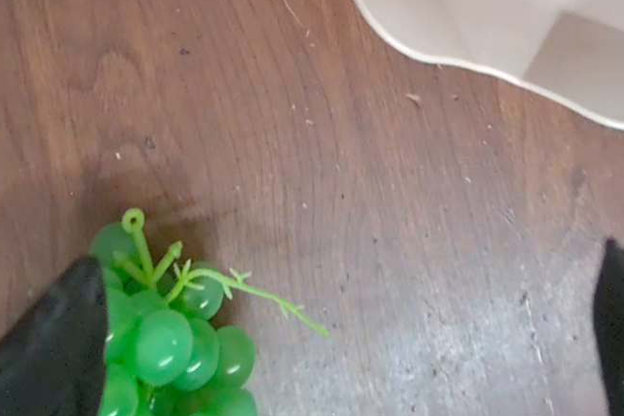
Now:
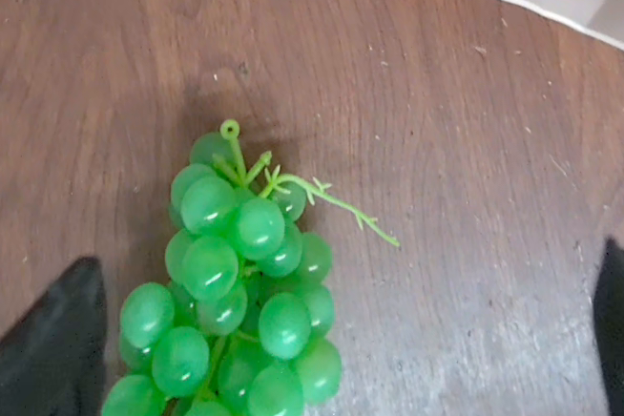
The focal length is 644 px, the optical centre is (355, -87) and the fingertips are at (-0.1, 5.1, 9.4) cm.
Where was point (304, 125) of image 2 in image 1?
[223, 200]
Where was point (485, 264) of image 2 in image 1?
[427, 331]
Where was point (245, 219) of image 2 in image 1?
[145, 340]
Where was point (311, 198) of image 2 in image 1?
[229, 291]
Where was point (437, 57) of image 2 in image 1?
[367, 110]
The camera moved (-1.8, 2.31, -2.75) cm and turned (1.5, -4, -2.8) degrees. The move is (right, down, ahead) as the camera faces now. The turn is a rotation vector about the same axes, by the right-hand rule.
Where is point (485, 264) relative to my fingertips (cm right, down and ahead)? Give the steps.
Same point in image 1: (427, 331)
Lens distortion: small
Corrected for the turn = (427, 331) rotated by (-1.5, 4, 2.8) degrees = (453, 364)
Parallax in y = 364 - 264 = 100 px
Pixels from centre = 364 - (-87) = 451 px
Depth = (focal length * move down - pixels from centre * move ahead) / parallax = (644 * 2.31 - 451 * (-2.75)) / 100 = (1487.64 - (-1240.25)) / 100 = 2727.89 / 100 = 27.3 cm
Right of the camera ≈ 5.5 cm
Down from the camera ≈ 13.9 cm
From the fingertips = (right, down, depth) - fingertips = (5.5, 13.9, 27.3) - (-0.1, 5.1, 9.4) = (5.6, 8.8, 17.9) cm
Between the fingers? no
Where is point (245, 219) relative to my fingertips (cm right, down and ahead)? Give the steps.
Same point in image 1: (145, 340)
Lens distortion: small
Corrected for the turn = (145, 340) rotated by (-1.5, 4, 2.8) degrees = (170, 346)
Parallax in y = 346 - 219 = 127 px
Pixels from centre = 346 - (-87) = 433 px
Depth = (focal length * move down - pixels from centre * move ahead) / parallax = (644 * 2.31 - 433 * (-2.75)) / 127 = (1487.64 - (-1190.75)) / 127 = 2678.39 / 127 = 21.1 cm
Right of the camera ≈ -3.6 cm
Down from the camera ≈ 9.3 cm
From the fingertips = (right, down, depth) - fingertips = (-3.6, 9.3, 21.1) - (-0.1, 5.1, 9.4) = (-3.5, 4.2, 11.7) cm
Between the fingers? no
